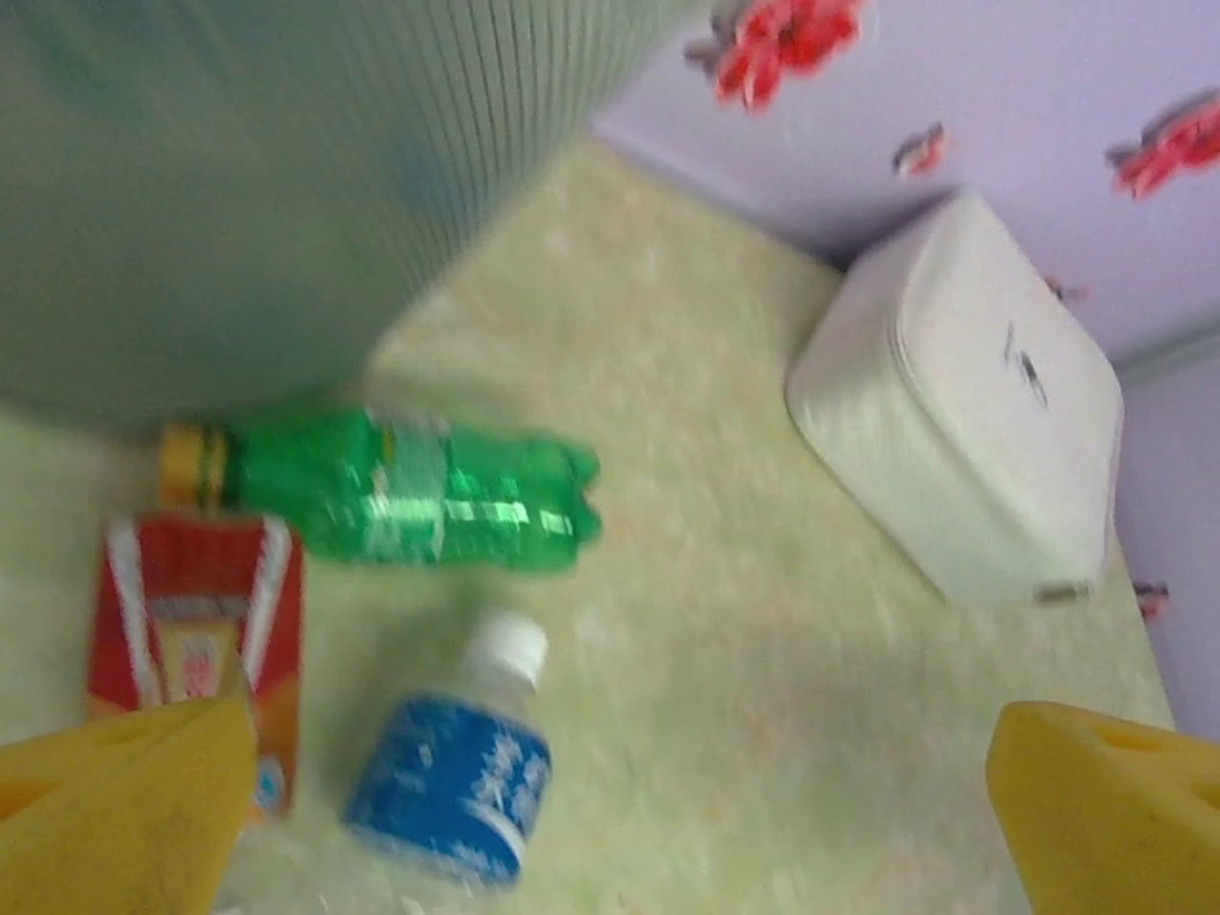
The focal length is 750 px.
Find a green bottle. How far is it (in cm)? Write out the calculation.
Pixel: (410, 500)
Endpoints: (162, 473), (587, 498)
Apparent span = √((587 − 162)² + (498 − 473)²) = 426 px
Real span ≈ 15.4 cm
Depth = focal length × real span / apparent span = 750 × 15.4 / 426 = 27.1 cm
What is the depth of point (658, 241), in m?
0.49
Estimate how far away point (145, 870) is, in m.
0.07
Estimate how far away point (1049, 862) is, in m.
0.08
